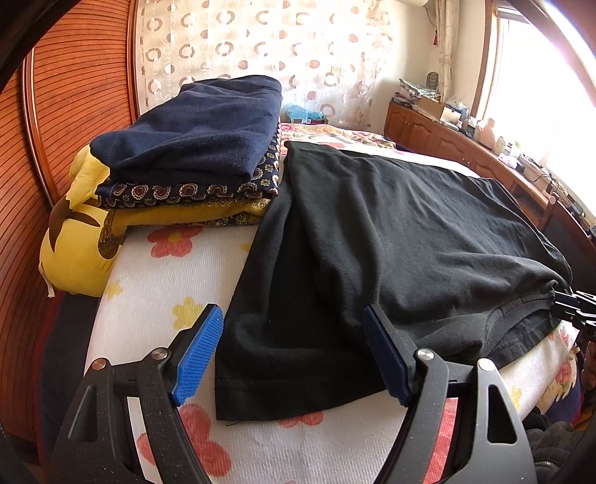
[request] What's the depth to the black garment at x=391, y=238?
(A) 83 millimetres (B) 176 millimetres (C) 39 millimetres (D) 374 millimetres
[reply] B
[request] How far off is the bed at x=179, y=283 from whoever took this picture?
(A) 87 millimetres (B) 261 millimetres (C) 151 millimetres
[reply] C
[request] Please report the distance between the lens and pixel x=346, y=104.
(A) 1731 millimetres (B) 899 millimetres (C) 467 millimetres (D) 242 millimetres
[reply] A
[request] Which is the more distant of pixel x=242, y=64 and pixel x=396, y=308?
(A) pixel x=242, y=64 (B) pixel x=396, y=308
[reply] A
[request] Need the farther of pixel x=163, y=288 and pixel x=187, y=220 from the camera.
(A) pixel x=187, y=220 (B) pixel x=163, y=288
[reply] A
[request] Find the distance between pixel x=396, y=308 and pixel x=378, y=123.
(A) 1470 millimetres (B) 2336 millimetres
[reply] B
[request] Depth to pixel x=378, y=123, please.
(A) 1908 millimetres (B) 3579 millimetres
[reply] A
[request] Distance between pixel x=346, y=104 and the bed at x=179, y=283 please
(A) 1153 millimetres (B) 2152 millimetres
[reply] B
